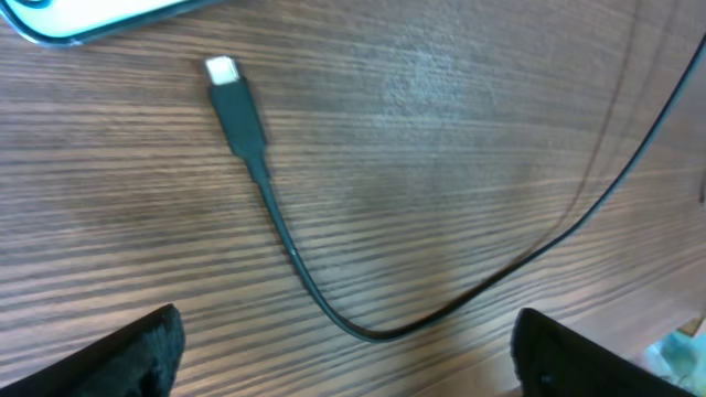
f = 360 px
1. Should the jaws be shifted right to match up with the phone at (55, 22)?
no
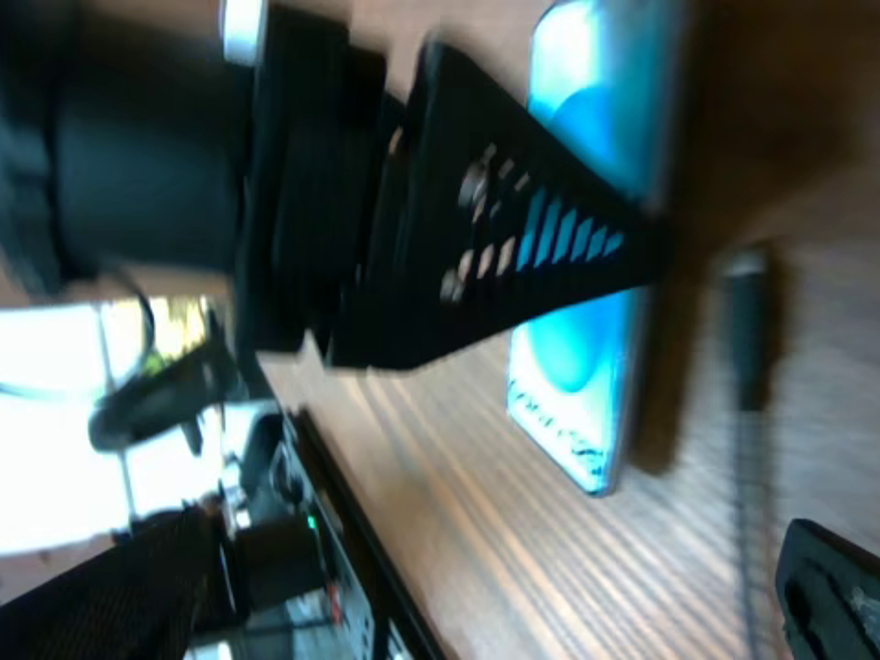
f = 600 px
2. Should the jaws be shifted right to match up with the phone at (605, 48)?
yes
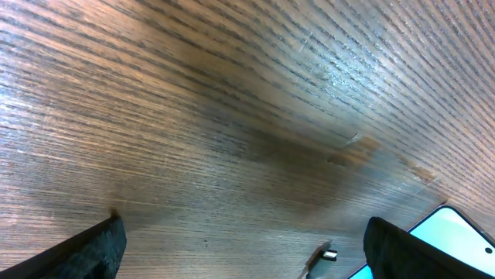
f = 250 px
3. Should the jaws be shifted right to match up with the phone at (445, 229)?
yes
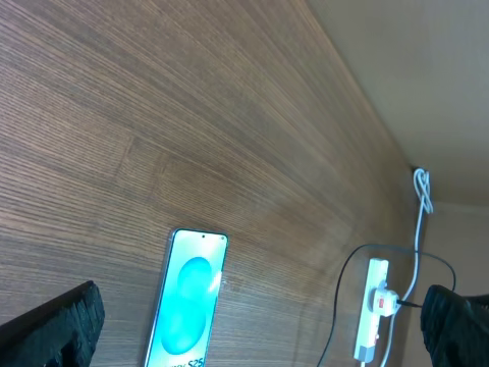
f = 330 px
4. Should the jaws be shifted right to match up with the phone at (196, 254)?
no
